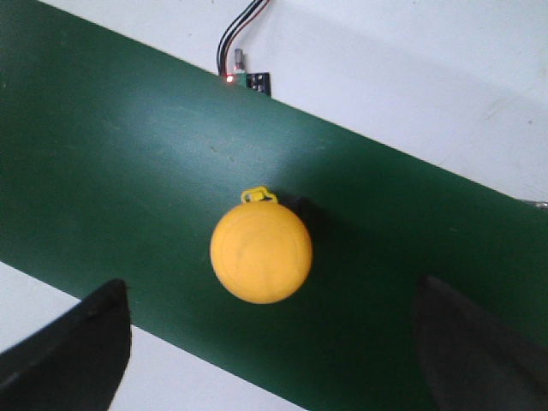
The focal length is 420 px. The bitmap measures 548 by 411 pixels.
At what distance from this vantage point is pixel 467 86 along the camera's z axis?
0.909ft

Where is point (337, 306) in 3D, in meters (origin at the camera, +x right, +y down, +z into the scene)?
(0.035, 0.059, 0.225)

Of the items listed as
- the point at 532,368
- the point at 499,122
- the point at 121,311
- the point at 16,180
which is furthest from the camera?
the point at 499,122

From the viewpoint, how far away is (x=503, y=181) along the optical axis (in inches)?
10.66

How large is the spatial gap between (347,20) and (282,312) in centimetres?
19.4

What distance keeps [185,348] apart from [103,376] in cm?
14.2

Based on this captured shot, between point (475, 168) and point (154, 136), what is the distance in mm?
200

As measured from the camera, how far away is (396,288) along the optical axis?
222 mm

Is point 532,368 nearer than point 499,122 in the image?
Yes

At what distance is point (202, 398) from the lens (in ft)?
1.003

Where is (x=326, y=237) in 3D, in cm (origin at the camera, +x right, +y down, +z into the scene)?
(2.9, 2.2, 22.4)

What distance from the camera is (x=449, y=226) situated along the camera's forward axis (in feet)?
0.714

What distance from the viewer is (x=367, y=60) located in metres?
0.283

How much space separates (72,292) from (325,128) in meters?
0.168

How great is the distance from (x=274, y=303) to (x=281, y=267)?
0.283 ft

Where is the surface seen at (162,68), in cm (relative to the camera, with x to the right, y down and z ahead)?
(-5.9, -6.8, 22.9)

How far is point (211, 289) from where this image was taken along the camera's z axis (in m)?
0.231

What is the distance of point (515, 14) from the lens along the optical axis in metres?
0.276

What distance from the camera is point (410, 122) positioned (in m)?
0.278

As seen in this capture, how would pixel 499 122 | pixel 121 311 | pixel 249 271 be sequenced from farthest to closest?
pixel 499 122
pixel 249 271
pixel 121 311

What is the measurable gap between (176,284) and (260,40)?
168mm

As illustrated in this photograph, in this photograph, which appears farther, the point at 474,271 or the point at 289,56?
the point at 289,56

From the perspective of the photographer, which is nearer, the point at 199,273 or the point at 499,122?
the point at 199,273
